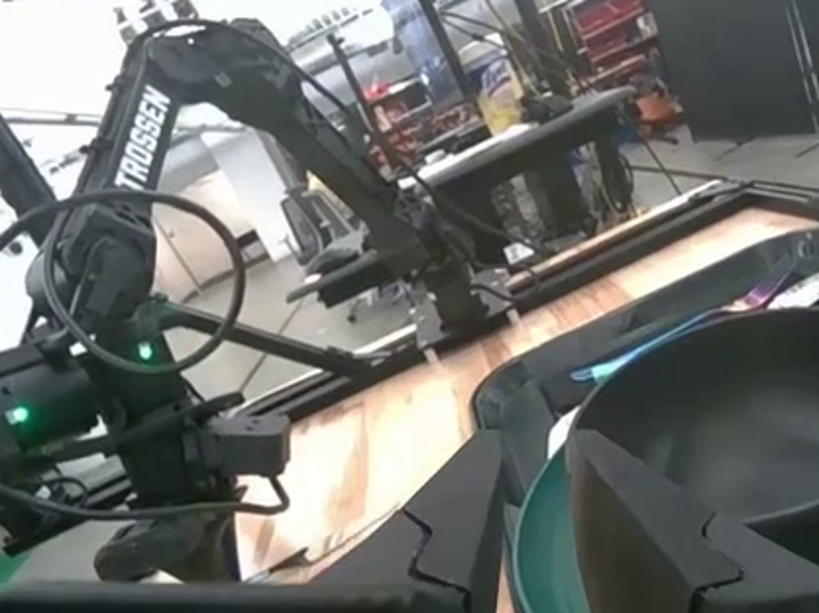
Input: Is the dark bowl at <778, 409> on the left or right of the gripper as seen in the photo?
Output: right
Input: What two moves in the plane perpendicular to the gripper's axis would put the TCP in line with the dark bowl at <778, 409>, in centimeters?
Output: 14.4 to the right, then 8.9 down
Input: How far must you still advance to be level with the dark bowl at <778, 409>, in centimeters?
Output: 19.5
